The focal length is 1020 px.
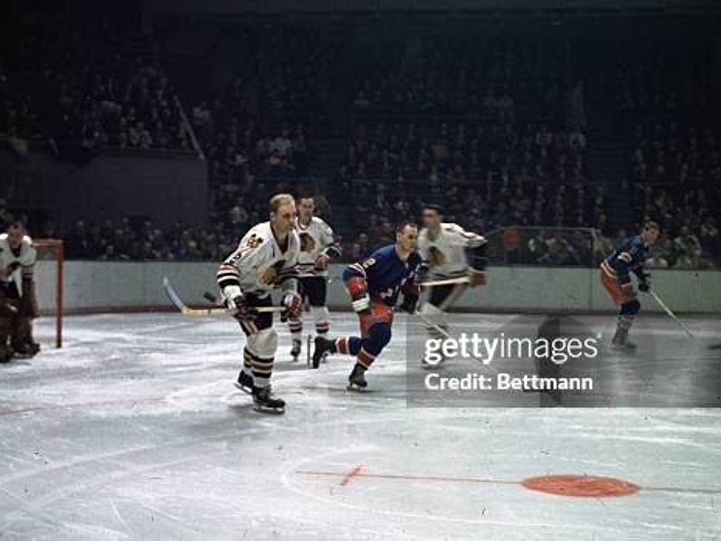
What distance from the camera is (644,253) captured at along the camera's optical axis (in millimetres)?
13624

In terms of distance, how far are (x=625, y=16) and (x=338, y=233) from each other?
36.5 feet

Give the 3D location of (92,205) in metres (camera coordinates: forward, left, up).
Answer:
(21.36, 5.66, 1.38)

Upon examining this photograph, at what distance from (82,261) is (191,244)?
8.74 ft

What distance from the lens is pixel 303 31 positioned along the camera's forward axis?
94.7ft

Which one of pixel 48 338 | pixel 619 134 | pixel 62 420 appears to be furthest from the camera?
pixel 619 134

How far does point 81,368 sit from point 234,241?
34.6ft

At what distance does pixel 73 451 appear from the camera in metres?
6.59

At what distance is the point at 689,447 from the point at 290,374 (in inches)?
182

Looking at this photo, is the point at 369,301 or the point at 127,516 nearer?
the point at 127,516

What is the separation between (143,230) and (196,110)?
608 centimetres

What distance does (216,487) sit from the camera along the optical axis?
5.68 metres

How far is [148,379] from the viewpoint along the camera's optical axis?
33.9 feet

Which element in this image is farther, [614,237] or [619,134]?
[619,134]

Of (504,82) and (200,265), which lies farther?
(504,82)

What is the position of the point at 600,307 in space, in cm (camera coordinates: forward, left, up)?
(2130, -496, -77)

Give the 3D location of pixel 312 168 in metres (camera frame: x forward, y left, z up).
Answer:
(25.27, 1.19, 2.54)

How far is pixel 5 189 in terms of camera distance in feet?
65.8

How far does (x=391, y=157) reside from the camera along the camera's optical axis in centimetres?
2430

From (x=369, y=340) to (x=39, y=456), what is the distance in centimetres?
371

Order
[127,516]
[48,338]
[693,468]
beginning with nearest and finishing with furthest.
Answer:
[127,516]
[693,468]
[48,338]

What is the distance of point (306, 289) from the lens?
12.1 m

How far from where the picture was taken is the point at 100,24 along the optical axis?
85.5ft
